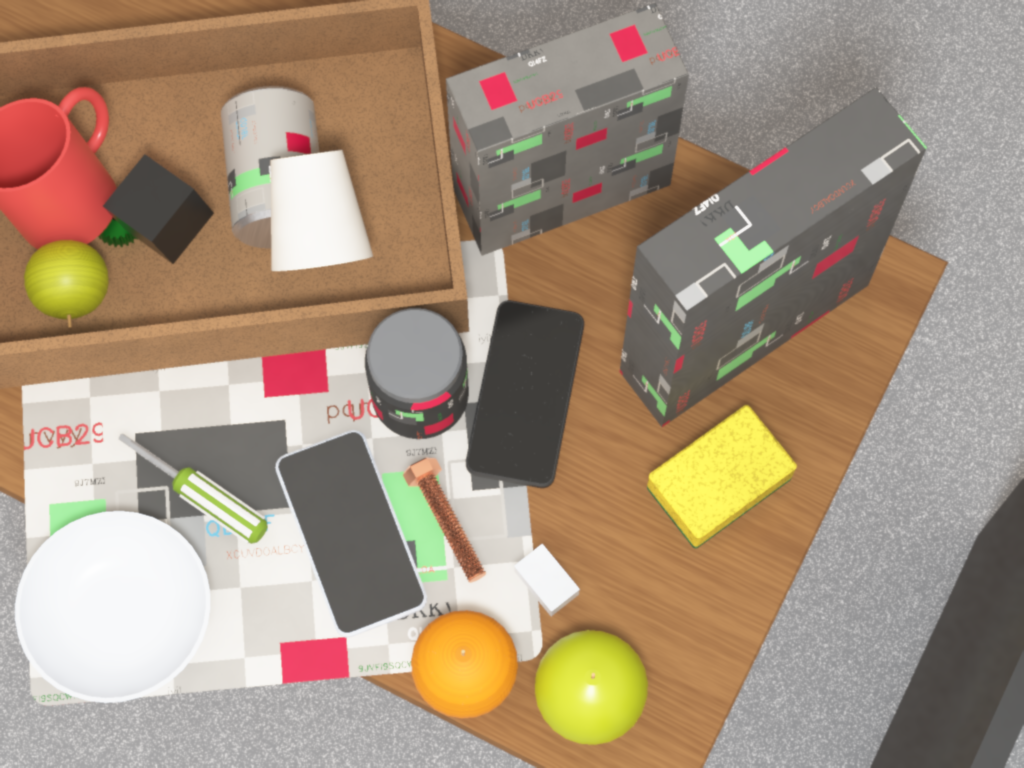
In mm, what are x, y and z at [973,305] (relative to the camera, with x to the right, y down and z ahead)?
(505, -86, 2451)

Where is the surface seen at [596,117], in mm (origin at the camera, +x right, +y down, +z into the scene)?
(61, -193, 1617)

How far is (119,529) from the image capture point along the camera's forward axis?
1.693 m

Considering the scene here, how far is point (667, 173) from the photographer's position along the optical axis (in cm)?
177.5

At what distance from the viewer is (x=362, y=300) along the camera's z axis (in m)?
1.693

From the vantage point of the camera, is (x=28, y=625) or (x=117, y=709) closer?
(x=28, y=625)

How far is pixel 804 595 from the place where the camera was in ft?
7.710

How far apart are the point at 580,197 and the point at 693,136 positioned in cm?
78.9

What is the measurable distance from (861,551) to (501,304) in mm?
749

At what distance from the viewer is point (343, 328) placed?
67.72 inches

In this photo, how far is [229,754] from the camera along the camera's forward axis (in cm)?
229.9

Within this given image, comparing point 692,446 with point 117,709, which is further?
point 117,709

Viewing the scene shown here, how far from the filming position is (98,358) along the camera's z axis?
5.623 ft

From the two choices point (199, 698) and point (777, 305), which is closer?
point (777, 305)

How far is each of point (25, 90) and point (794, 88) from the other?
101.2 cm

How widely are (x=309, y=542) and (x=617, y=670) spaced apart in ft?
0.864

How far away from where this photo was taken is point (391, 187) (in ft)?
5.905
